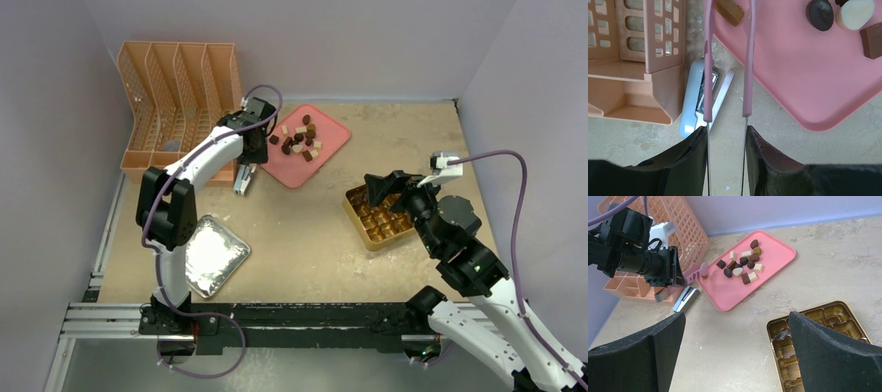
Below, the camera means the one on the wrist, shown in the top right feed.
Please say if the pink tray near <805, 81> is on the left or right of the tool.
right
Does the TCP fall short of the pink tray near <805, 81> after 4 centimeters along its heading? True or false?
true
